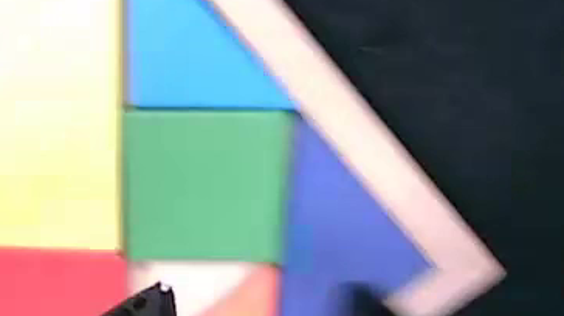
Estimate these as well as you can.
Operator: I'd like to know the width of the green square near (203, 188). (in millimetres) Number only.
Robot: 35
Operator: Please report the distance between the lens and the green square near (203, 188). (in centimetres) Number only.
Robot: 15.3
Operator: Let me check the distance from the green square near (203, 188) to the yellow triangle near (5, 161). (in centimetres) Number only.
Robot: 4.4
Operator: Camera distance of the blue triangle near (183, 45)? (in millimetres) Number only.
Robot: 145
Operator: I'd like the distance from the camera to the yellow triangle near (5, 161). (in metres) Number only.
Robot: 0.155
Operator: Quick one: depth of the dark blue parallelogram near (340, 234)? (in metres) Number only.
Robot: 0.157
